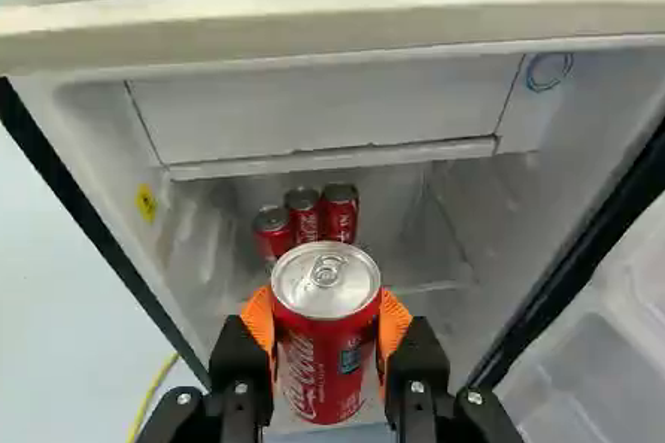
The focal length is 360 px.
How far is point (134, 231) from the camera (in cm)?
29.9
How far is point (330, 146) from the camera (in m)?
0.345
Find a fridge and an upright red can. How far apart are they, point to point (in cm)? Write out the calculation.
Fridge: at (330, 23), depth ≈ 19.0 cm
Upright red can: at (327, 352), depth ≈ 14.9 cm
Gap across the image ≈ 16.5 cm
Depth gap = 19.0 − 14.9 = 4.1 cm
Distance = √(gap across the image² + depth gap²) = √(16.5² + 4.1²) = 17.0 cm
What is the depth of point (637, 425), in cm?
27.6
